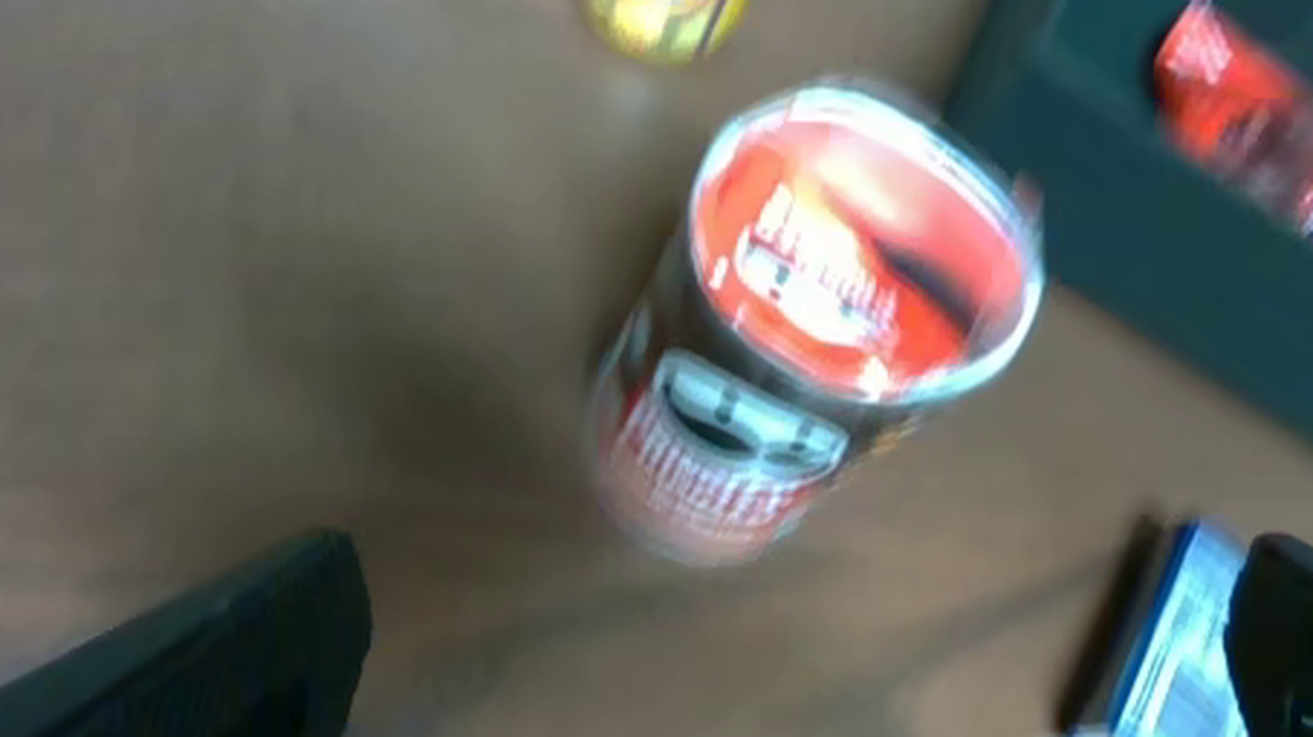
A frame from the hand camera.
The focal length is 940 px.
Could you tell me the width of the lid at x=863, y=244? 6.9 cm
